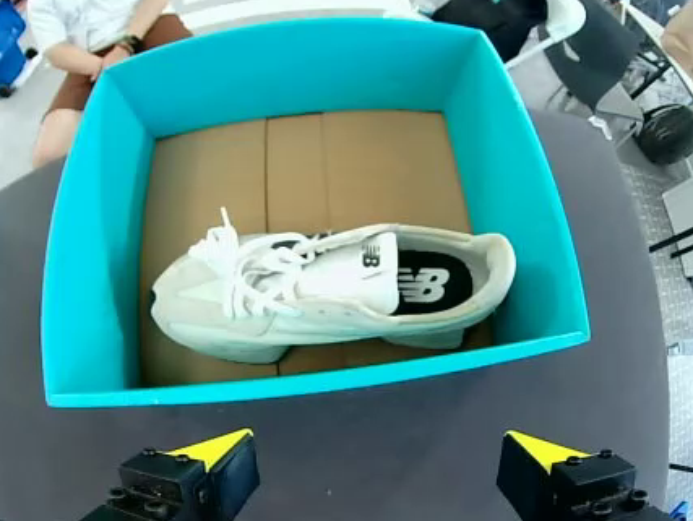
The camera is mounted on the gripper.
What distance is the point at column 179, row 396 from the camera at?
Around 6.3 inches.
What's the distance between the point at column 497, row 125 and the point at column 98, row 216?
Around 14.2 inches.
How far off is the point at column 417, row 78 from the point at column 538, row 67?
Around 57.0 inches.
Looking at this photo, what's the depth of the point at column 538, row 67?
Around 49.7 inches.
